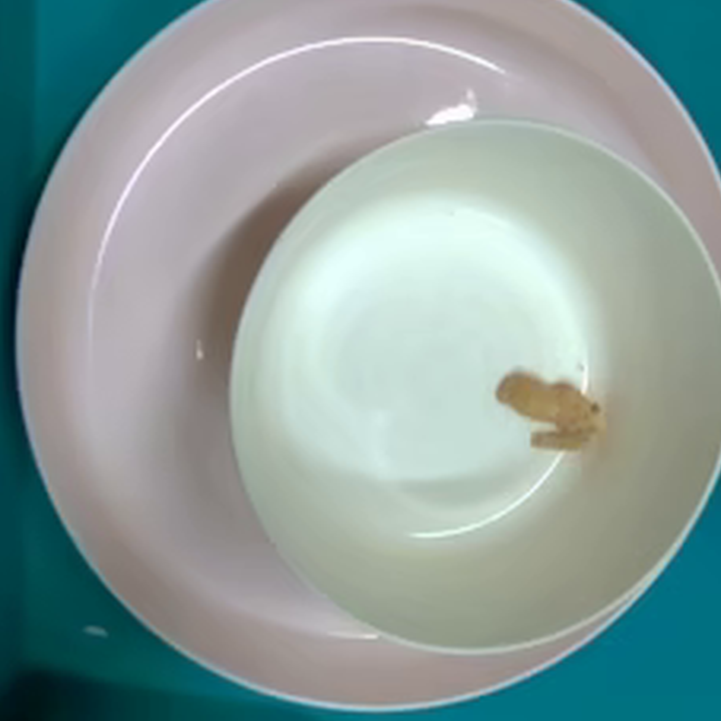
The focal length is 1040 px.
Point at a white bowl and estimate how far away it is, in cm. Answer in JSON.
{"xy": [487, 258], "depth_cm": 26.8}
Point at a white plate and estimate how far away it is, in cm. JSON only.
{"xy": [360, 46], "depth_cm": 24.4}
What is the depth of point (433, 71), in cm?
25.3
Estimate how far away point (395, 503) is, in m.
0.274
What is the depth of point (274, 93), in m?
0.242
